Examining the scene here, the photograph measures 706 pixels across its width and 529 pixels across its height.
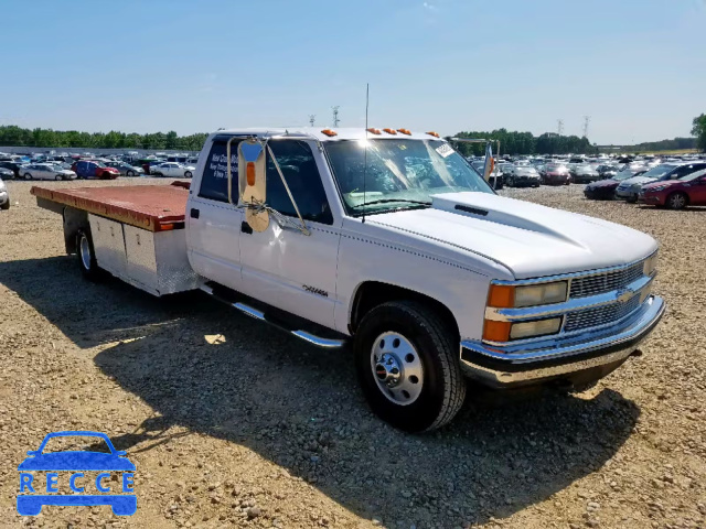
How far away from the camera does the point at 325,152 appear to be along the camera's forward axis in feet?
13.9

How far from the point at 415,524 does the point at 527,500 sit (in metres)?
0.68

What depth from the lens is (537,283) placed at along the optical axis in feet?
10.1

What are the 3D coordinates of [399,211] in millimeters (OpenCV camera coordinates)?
(343, -392, 4082)

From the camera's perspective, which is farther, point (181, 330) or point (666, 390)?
point (181, 330)

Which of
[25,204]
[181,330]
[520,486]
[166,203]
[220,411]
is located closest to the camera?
[520,486]

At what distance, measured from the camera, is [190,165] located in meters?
46.6

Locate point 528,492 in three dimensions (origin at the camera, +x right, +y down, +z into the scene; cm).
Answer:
(100, 129, 316)

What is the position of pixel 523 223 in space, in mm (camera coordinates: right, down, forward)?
(1147, -278, 3752)

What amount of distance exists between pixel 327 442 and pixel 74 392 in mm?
2056

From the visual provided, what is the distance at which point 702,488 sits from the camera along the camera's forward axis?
10.4 ft

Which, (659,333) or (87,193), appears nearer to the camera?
(659,333)

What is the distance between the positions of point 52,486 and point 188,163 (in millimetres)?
47744

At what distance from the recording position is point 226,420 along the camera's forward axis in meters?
3.89

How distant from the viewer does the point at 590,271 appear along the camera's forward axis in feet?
10.7

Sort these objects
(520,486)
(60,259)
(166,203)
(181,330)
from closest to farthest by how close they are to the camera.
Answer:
(520,486), (181,330), (166,203), (60,259)

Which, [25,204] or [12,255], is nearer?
[12,255]

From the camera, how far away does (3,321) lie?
5.89 m

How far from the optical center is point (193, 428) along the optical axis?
3.79 metres

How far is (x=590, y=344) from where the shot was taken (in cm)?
326

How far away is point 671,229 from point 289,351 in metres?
11.7

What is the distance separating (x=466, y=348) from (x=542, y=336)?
44 centimetres

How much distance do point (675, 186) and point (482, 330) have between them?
59.3ft
